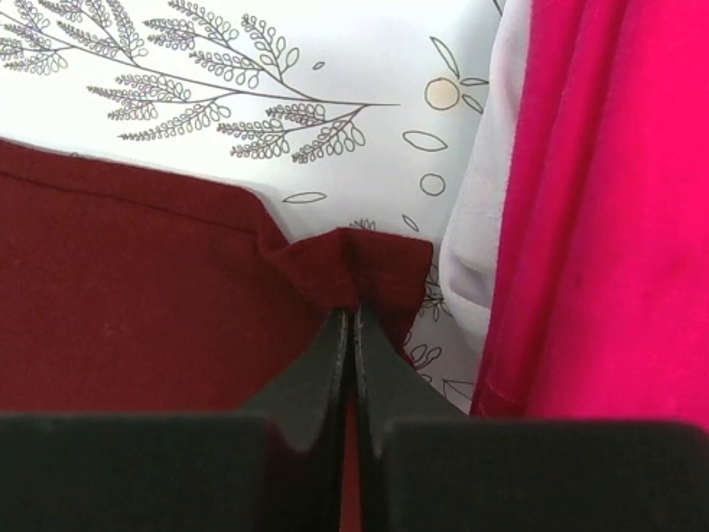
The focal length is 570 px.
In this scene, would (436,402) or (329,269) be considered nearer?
(436,402)

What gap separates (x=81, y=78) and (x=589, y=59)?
4.66 inches

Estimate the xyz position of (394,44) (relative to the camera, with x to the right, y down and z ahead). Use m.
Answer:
(0.010, -0.055, 0.137)

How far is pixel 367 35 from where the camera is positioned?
13.7 cm

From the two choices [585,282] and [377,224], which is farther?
[377,224]

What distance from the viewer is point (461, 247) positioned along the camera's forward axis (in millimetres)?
137

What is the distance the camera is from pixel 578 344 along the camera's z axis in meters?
0.097

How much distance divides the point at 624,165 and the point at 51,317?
0.457 feet

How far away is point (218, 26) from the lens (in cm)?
13.7

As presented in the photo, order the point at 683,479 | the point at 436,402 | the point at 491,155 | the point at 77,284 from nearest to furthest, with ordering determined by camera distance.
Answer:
the point at 683,479 < the point at 436,402 < the point at 491,155 < the point at 77,284

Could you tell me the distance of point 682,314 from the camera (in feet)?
0.313

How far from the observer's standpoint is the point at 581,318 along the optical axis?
0.096 meters

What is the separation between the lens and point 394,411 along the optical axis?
0.268 feet

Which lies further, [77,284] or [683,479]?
[77,284]

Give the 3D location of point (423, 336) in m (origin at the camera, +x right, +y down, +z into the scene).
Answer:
(0.019, 0.019, 0.156)

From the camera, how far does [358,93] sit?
0.140 metres

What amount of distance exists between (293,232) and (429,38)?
5.9 centimetres

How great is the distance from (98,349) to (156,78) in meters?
0.072

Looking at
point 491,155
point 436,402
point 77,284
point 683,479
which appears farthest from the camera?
point 77,284

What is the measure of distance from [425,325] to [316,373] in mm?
63

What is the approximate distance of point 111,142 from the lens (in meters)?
0.144

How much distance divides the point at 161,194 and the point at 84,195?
0.065 feet

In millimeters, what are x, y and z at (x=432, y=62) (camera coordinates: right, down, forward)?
(19, -50, 138)
